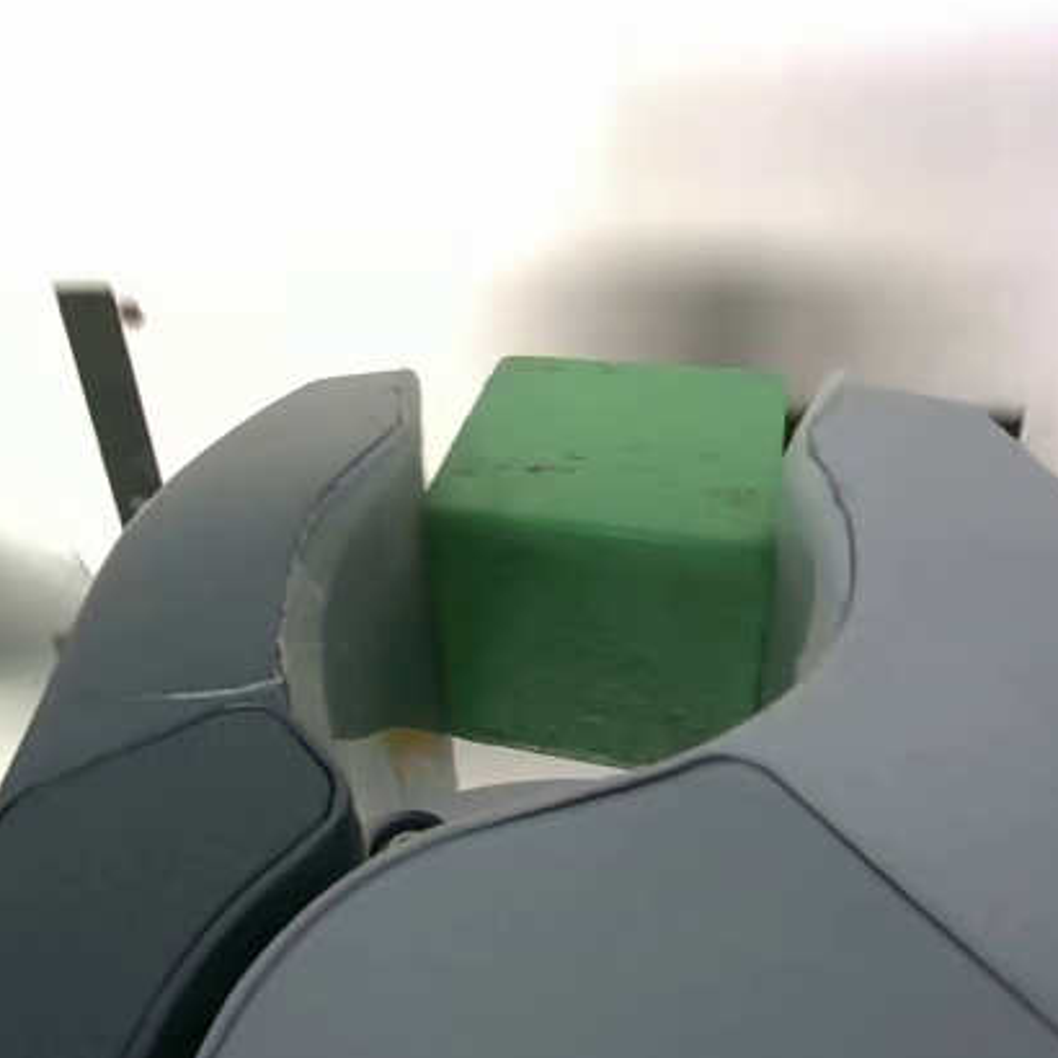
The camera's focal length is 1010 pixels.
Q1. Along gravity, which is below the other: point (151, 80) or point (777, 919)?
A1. point (151, 80)

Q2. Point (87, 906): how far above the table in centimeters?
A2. 24.0

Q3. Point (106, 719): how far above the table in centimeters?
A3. 22.5

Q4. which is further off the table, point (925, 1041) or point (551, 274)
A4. point (925, 1041)

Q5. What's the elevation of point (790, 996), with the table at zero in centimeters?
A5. 24.3

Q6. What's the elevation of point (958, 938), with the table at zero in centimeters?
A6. 23.9

